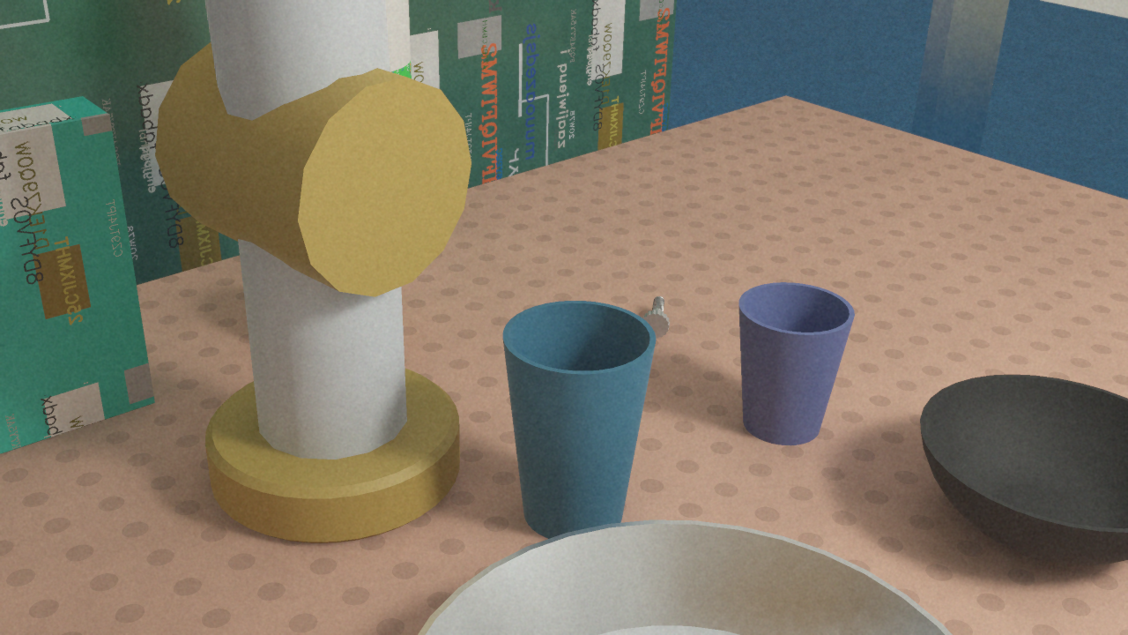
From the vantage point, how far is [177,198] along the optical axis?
59.4 centimetres

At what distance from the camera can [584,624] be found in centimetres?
55.4

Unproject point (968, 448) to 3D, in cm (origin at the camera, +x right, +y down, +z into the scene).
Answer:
(22.8, 7.4, 67.7)

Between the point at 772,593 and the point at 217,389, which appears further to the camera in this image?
the point at 217,389

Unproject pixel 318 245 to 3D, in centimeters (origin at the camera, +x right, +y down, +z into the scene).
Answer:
(-10.9, -3.2, 53.3)

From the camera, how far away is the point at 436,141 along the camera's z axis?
0.567m

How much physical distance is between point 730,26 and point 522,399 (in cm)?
403.5

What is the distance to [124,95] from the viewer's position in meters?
1.005

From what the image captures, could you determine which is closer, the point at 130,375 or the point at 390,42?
the point at 130,375

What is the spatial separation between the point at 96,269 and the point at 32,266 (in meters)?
0.035

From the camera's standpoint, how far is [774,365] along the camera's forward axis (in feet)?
2.225

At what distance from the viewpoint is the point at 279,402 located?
2.011ft

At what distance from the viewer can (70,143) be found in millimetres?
638

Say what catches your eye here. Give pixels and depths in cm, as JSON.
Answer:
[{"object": "cup", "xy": [576, 409], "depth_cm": 57.3}]

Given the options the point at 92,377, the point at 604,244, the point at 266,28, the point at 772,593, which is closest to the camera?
the point at 266,28

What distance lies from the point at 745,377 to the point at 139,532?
345 millimetres

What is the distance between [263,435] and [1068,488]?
0.444 metres

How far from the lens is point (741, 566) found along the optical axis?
22.08 inches
